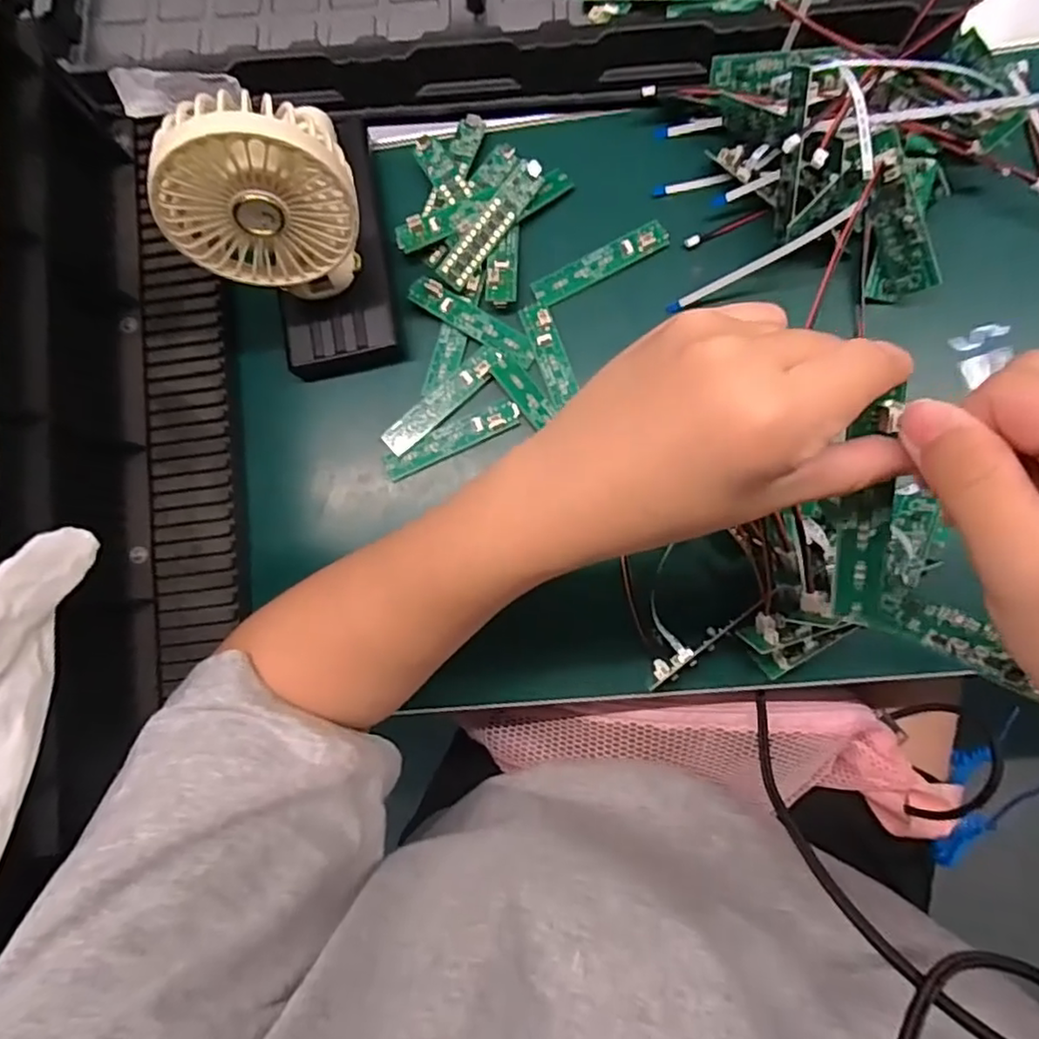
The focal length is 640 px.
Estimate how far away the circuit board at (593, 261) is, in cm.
37.7
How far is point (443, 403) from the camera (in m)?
0.37
